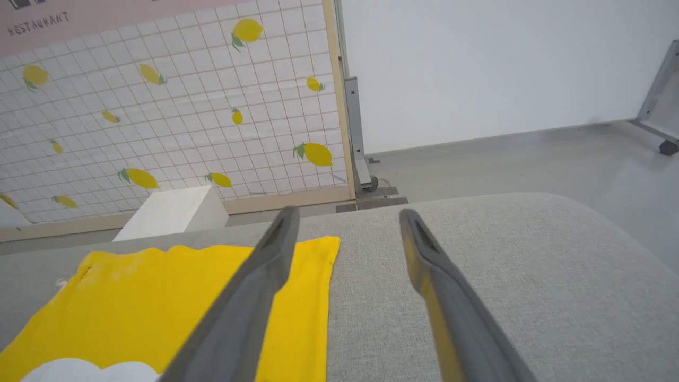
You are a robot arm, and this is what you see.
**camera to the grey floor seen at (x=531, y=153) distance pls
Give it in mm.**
1026 millimeters

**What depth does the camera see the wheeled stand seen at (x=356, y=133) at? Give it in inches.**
38.3 inches

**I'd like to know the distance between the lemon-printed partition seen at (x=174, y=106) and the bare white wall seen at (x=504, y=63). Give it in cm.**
104.4 centimeters

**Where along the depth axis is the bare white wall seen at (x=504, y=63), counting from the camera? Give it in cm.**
86.6 centimeters

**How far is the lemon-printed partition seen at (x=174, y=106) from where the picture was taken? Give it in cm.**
72.1 centimeters

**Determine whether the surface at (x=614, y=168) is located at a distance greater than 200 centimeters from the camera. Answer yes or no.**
No

